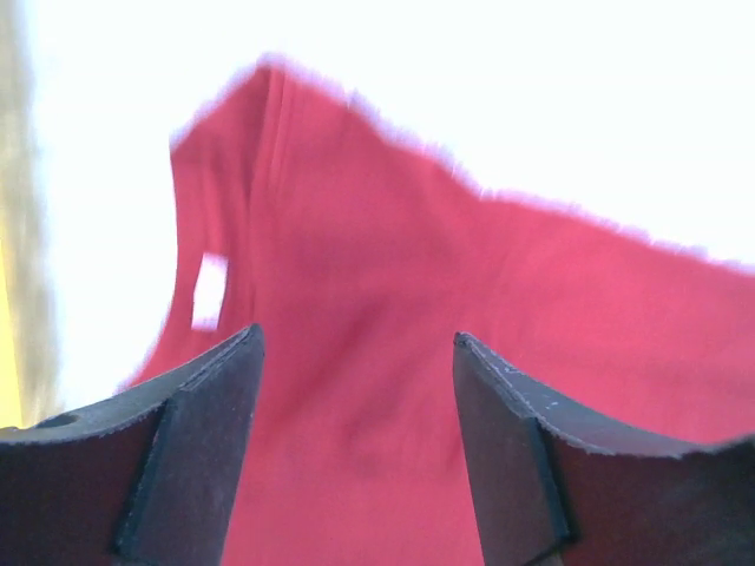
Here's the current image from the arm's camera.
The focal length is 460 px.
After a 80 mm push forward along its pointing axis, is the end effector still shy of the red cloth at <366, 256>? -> Yes.
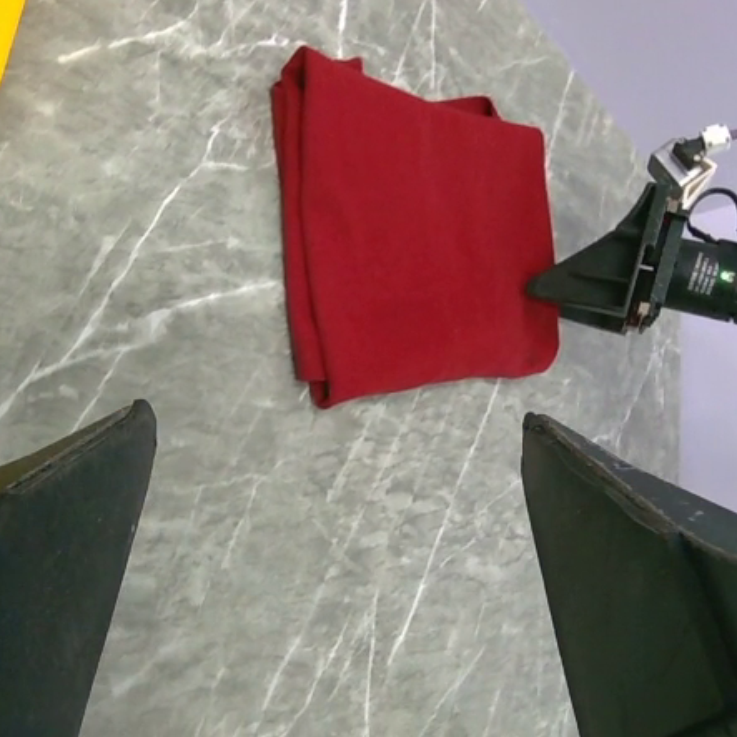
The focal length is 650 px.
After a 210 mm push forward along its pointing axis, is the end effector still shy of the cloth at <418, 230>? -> Yes.
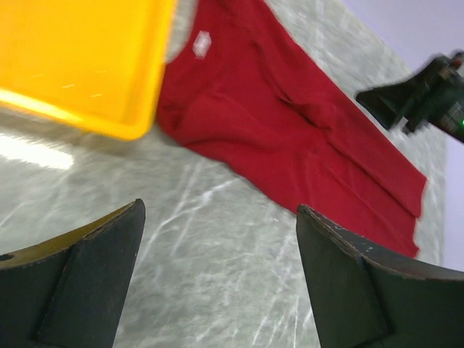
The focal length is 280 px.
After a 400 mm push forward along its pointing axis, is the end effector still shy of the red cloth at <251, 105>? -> No.
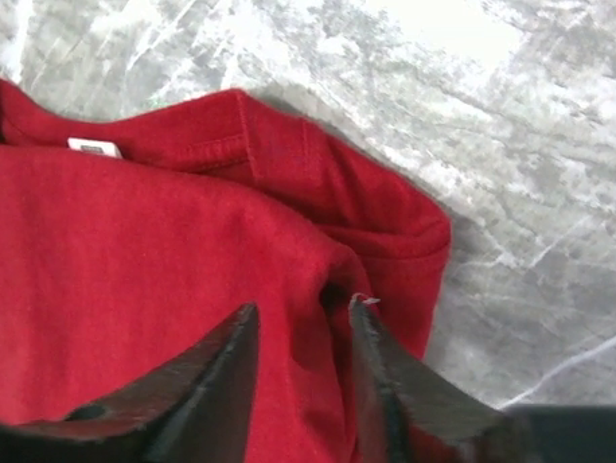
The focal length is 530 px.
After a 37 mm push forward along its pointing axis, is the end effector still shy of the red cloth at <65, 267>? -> Yes.
